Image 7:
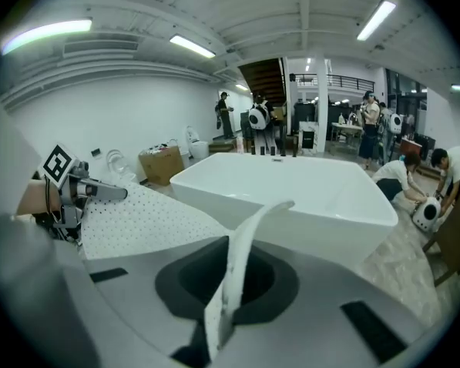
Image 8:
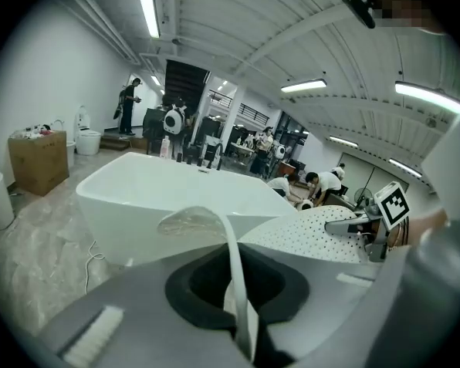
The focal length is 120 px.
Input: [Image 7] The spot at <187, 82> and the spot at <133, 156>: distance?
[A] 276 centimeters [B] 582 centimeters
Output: [A]
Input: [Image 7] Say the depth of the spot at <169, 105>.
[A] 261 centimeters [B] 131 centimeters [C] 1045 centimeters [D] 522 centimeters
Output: [A]
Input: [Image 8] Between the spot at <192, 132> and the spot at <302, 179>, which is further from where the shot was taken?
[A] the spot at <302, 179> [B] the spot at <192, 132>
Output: [A]
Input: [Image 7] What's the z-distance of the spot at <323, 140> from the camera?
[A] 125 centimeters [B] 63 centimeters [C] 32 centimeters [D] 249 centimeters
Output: [D]
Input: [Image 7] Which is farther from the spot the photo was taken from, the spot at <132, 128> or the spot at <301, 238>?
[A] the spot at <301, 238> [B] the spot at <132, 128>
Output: [B]
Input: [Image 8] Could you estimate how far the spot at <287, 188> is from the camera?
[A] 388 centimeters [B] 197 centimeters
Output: [B]
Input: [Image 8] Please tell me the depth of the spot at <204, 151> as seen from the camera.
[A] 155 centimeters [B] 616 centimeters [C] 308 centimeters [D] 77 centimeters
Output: [C]
